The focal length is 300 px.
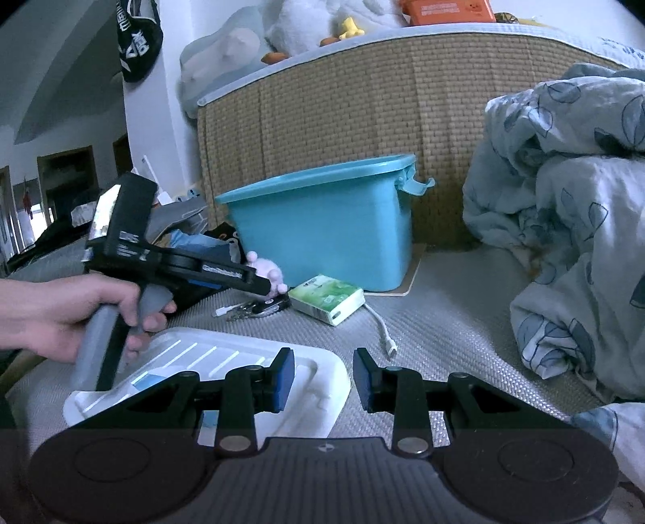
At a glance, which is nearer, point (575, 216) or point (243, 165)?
point (575, 216)

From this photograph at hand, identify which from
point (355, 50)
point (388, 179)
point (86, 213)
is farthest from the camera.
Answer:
point (86, 213)

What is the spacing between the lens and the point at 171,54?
2.073 ft

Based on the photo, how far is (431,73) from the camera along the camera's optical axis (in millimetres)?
420

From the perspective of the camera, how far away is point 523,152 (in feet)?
0.778

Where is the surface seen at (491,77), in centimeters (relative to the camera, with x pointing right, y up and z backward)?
(30.3, 37.6, -37.8)

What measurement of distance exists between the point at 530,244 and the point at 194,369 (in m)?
0.387

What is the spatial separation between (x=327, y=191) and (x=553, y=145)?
0.236 meters

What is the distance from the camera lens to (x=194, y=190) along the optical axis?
29.32 inches

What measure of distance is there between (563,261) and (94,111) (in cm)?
437.6

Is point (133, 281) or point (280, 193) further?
point (280, 193)

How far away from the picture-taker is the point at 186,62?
61.6cm

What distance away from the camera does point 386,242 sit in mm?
330

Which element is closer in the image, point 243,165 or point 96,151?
point 243,165

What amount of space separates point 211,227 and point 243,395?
27.24 inches

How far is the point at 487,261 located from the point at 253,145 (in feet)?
1.725

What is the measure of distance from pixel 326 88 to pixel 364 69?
0.283 feet

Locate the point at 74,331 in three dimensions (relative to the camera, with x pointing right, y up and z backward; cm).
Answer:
(-20.0, -3.6, -17.8)

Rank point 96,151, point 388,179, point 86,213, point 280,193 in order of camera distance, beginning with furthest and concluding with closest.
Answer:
point 96,151
point 86,213
point 280,193
point 388,179

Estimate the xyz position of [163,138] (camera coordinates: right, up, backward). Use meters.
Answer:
(-0.469, 0.436, -0.714)

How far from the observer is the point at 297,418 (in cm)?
18.3

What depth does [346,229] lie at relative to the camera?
334mm

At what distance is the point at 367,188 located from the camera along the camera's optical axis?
29.8 centimetres
